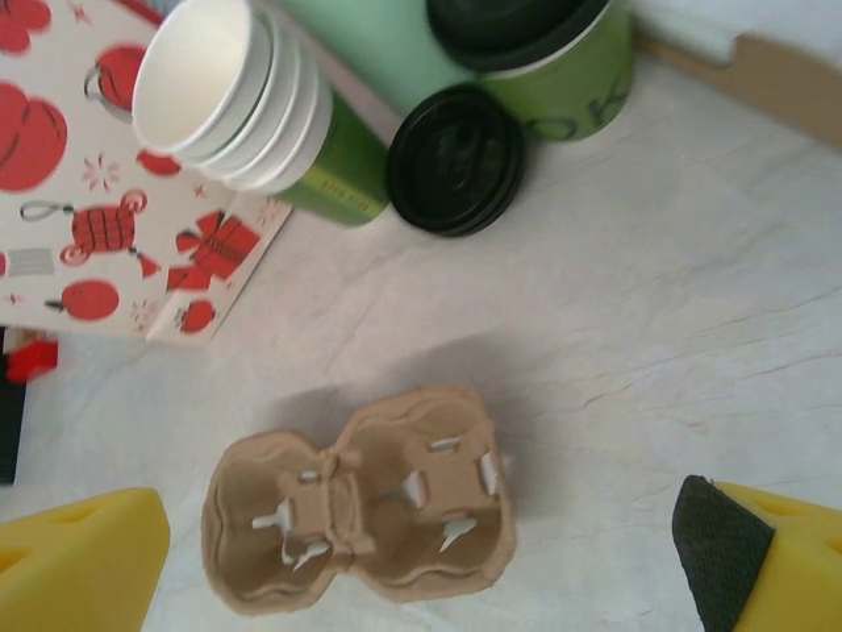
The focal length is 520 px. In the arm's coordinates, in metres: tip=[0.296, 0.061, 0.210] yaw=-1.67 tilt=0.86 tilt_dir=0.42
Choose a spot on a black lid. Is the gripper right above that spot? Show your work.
Black lid: at (457, 154)
Going straight down, the gripper lands at: (619, 475)
Offset right in the image ≈ -0.073 m
Offset up in the image ≈ 0.194 m
Image right, in the arm's axes = (cos(yaw), sin(yaw)) = (cos(-1.67), sin(-1.67)) = (-0.099, -0.995)
Image up, in the arm's axes = (-sin(yaw), cos(yaw)) = (0.995, -0.099)
Move = offset right × image right + offset up × image up = -0.073 × (-0.099, -0.995) + 0.194 × (0.995, -0.099) = (0.200, 0.053) m
New position = tip + move = (0.296, 0.061) + (0.200, 0.053) = (0.496, 0.114) m
Length of the move = √(0.200² + 0.053²) = 0.207 m
Lined up (within 0.02 m)? 0.207 ≥ 0.02, so no
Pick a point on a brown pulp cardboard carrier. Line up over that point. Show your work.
Brown pulp cardboard carrier: at (401, 507)
Going straight down, the gripper lands at: (619, 475)
Offset right in the image ≈ -0.126 m
Offset up in the image ≈ -0.020 m
Image right, in the arm's axes = (cos(yaw), sin(yaw)) = (cos(-1.67), sin(-1.67)) = (-0.099, -0.995)
Image up, in the arm's axes = (-sin(yaw), cos(yaw)) = (0.995, -0.099)
Move = offset right × image right + offset up × image up = -0.126 × (-0.099, -0.995) + (-0.020) × (0.995, -0.099) = (-0.007, 0.127) m
New position = tip + move = (0.296, 0.061) + (-0.007, 0.127) = (0.289, 0.188) m
Length of the move = √((-0.007)² + 0.127²) = 0.127 m
Lined up already (within 0.02 m)? 0.127 ≥ 0.02, so no
